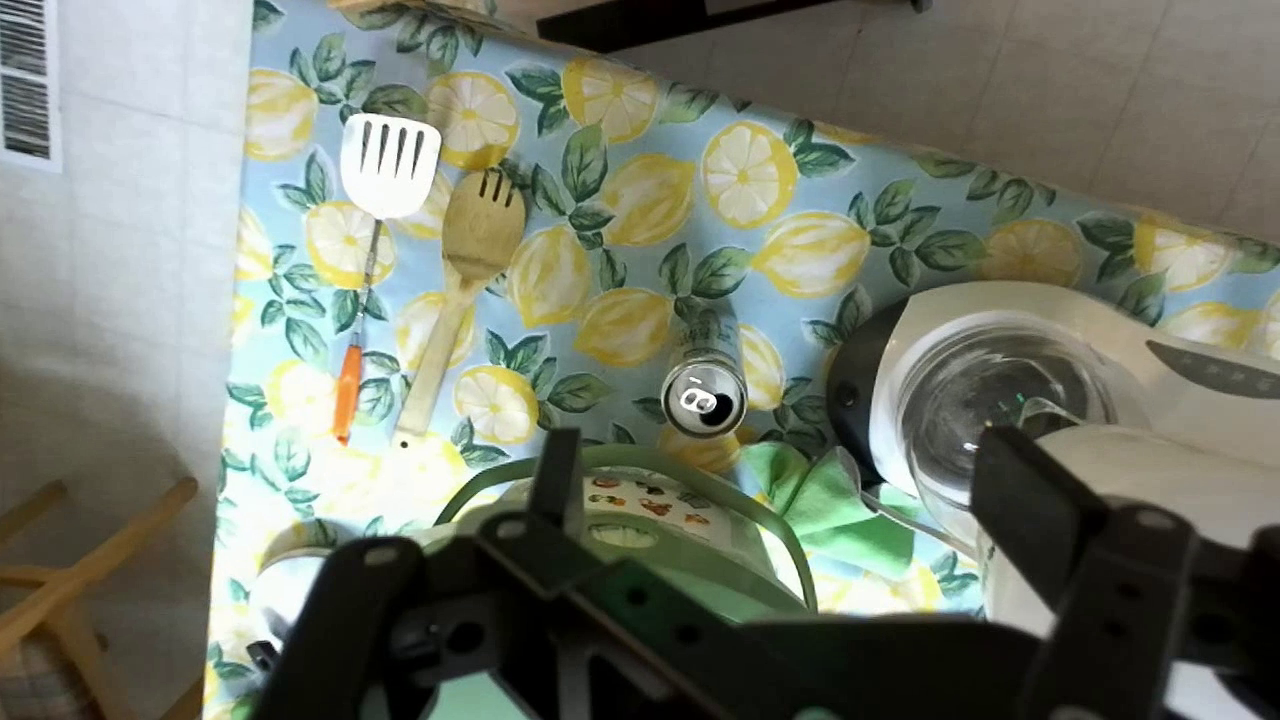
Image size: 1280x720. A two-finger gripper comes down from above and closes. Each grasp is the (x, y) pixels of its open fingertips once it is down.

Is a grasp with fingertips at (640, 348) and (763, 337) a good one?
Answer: No

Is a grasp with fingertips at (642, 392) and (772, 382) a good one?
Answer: Yes

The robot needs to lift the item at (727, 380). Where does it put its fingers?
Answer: [[651, 379], [762, 392]]

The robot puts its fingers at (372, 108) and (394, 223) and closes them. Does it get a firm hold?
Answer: Yes

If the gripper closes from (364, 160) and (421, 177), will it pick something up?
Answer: No

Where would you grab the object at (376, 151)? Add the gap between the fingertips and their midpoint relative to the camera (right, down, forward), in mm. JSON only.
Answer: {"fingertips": [[380, 107], [406, 222]], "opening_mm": 90, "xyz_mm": [-201, -160, 589]}

